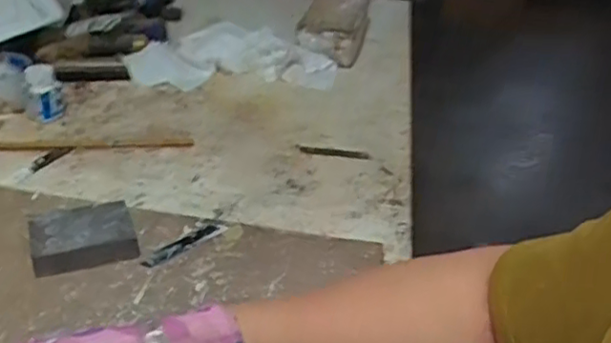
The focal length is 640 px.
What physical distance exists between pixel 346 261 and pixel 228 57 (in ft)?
1.922

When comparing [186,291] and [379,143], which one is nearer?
[186,291]

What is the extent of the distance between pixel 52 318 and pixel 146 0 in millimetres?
878

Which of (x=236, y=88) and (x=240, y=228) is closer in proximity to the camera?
(x=240, y=228)

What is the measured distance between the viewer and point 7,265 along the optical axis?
2.024 feet

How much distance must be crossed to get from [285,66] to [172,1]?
0.501 meters

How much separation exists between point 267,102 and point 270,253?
0.427 meters

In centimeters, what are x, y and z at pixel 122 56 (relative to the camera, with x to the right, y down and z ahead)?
(-30.6, -19.2, 106.2)

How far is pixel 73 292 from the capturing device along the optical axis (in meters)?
0.600

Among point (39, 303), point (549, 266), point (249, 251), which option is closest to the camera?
point (549, 266)

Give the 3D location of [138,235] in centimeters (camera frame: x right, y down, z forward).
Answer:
(-17.6, 6.8, 66.9)

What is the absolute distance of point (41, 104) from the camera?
88.4 centimetres

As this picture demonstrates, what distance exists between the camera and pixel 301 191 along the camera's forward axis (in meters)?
0.804

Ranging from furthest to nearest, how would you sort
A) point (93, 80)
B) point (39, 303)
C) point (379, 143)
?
point (93, 80) > point (379, 143) > point (39, 303)

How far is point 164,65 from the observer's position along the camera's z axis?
1.022m

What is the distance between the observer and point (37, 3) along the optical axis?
99.4 centimetres

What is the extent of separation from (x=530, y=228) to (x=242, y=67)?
5.754ft

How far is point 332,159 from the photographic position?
0.842m

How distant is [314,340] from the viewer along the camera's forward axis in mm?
355

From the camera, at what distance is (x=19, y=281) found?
60.2cm

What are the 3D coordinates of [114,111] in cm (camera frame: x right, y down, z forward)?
(-28.4, -8.9, 94.2)

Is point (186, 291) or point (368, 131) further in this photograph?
point (368, 131)

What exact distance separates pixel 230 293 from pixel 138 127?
1.290 ft
